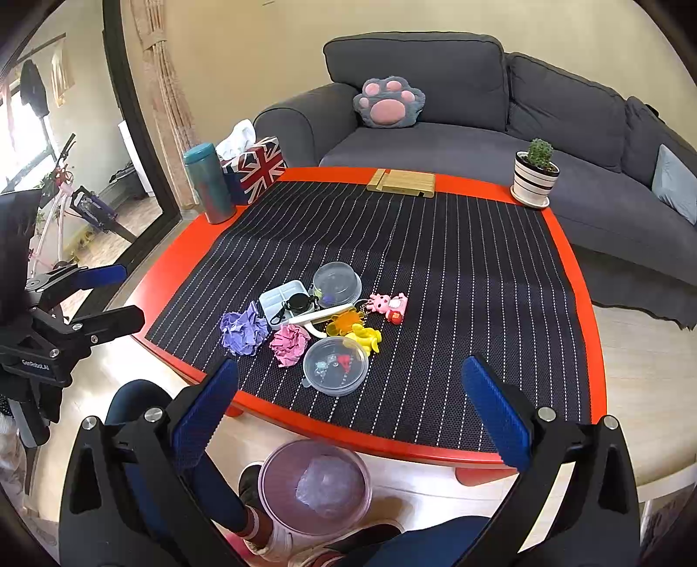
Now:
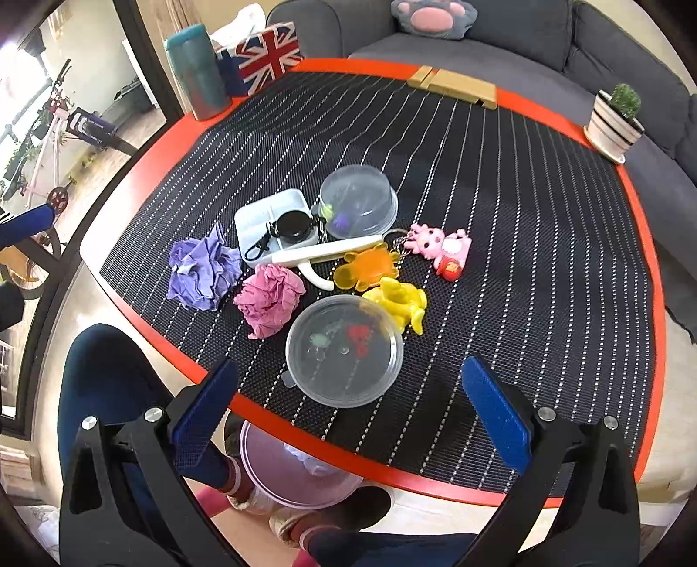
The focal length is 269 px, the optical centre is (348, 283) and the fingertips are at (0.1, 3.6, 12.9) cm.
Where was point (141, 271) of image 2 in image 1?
[187, 337]
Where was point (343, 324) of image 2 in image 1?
[334, 354]
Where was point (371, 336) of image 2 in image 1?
[350, 356]
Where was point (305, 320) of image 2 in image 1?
[312, 352]
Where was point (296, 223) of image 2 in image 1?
[301, 301]
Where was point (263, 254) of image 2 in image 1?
[281, 320]
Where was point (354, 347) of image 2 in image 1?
[342, 367]
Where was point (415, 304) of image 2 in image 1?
[373, 336]
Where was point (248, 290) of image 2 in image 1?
[278, 338]
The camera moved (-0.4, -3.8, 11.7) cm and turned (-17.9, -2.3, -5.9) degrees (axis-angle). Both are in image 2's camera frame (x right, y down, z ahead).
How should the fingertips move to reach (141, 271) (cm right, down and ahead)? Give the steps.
Match in image 1: (187, 337)
Lens distortion: too large to triangulate
Estimated depth ≈ 20.0 cm
Right of the camera ≈ -19.6 cm
Down from the camera ≈ -1.1 cm
Offset = (right, down, depth) - fingertips = (-19.6, -1.1, 20.0) - (0.1, 3.6, 12.9) = (-19.7, -4.7, 7.1) cm
Between the fingers? no
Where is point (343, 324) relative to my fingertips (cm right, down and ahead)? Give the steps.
Match in image 1: (334, 354)
Lens distortion: small
Without the rotation = (334, 354) rotated by (17.9, 2.3, 5.9) degrees = (342, 267)
Disparity in y = 267 - 324 = -57 px
Pixels from centre = 267 - 283 = -16 px
Depth = (focal length × move down - pixels from centre × move ahead) / disparity = (269 × (-3.8) - (-16) × 11.7) / (-57) = (-1022.2 - (-187.2)) / (-57) = -835 / (-57) = 14.6 cm
Right of the camera = (x - centre x) × depth / focal length = (343 - 348) × 14.6 / 269 = -0.3 cm
Down from the camera = (y - centre y) × depth / focal length = (324 - 283) × 14.6 / 269 = 2.2 cm
Offset = (right, down, depth) - fingertips = (-0.3, 2.2, 14.6) - (0.1, 3.6, 12.9) = (-0.4, -1.4, 1.7) cm
Between the fingers? no
